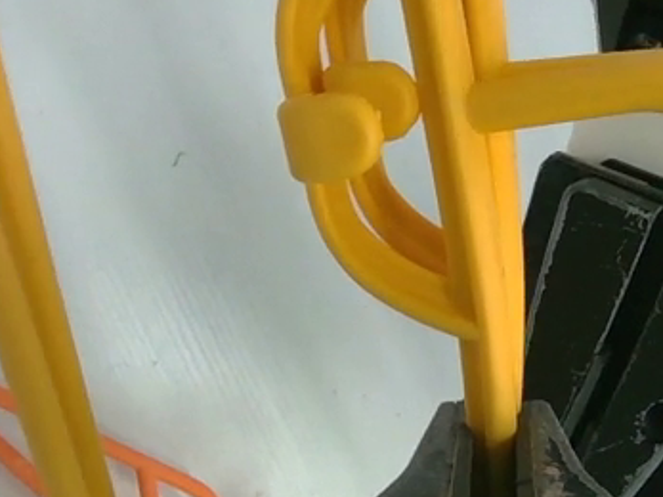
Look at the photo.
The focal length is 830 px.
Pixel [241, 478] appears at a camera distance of 38.5 centimetres.
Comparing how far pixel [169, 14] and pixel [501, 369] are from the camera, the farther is pixel [169, 14].
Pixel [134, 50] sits 40.9 centimetres from the camera.
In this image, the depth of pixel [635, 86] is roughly 9.9 centimetres.
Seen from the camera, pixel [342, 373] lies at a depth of 44.2 centimetres.
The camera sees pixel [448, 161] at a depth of 10.7 centimetres.
